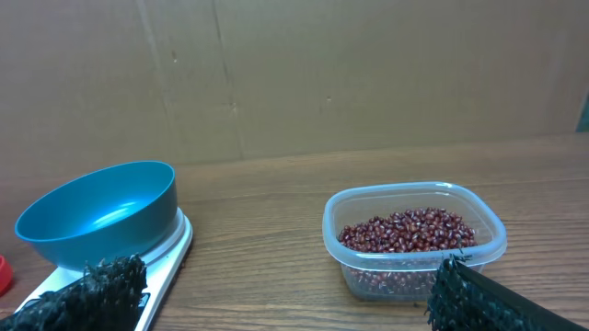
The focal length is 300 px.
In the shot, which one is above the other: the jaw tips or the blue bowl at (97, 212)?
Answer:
the blue bowl at (97, 212)
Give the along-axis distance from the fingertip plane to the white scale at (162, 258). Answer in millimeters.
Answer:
201 millimeters
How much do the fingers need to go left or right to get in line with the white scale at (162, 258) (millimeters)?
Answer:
left 155 millimeters
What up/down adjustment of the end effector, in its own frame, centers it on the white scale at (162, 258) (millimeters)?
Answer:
down 177 millimeters
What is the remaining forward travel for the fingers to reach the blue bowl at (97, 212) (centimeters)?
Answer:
27 centimeters
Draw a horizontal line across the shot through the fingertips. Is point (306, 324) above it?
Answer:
no
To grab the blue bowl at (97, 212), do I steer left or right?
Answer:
left
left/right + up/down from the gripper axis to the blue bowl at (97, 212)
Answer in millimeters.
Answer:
left 271 millimeters and down 160 millimeters
